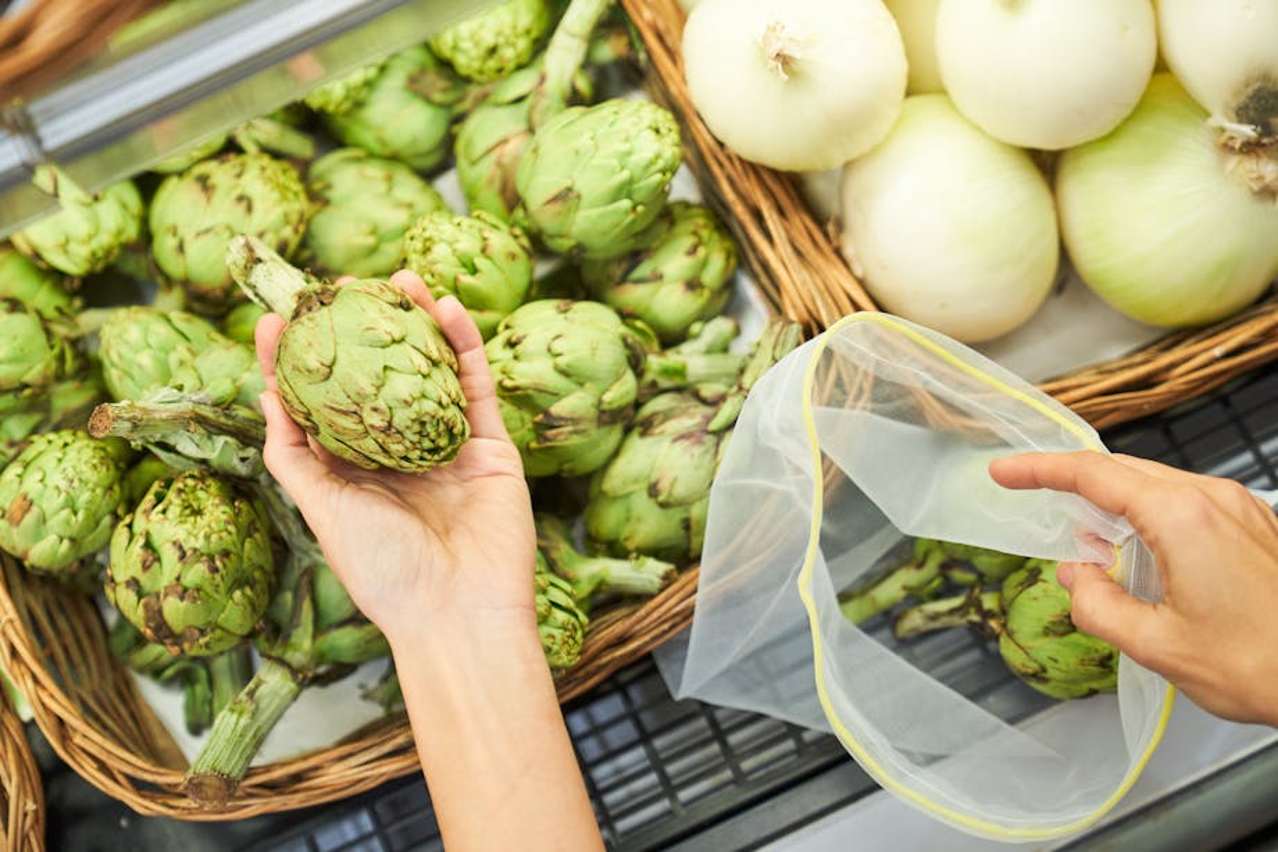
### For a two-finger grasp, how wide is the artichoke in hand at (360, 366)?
63mm.

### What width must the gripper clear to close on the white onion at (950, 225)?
103mm.

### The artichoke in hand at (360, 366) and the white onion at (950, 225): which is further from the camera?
The white onion.

